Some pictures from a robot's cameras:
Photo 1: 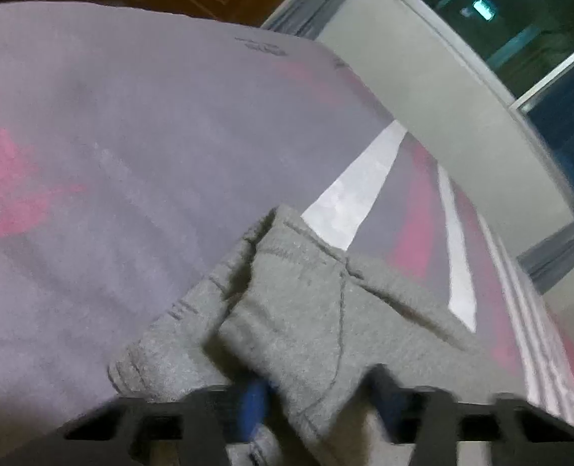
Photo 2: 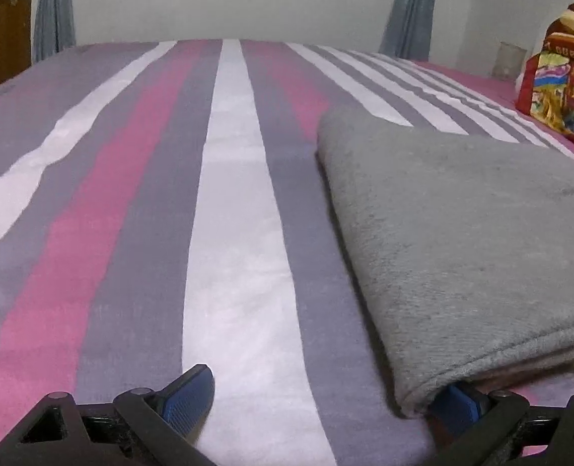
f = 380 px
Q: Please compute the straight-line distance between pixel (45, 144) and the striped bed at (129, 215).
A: approximately 0.19 m
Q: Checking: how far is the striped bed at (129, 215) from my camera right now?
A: approximately 0.22 m
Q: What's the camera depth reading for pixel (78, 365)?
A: approximately 0.13 m
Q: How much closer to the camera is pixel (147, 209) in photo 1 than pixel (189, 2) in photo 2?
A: 1.28 m
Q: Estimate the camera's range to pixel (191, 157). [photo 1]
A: approximately 0.22 m
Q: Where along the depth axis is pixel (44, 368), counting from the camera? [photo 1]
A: approximately 0.10 m
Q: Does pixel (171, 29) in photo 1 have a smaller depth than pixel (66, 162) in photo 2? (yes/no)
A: no
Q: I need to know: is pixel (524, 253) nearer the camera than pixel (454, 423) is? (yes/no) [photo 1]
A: no
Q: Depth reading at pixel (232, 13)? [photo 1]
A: approximately 1.57 m
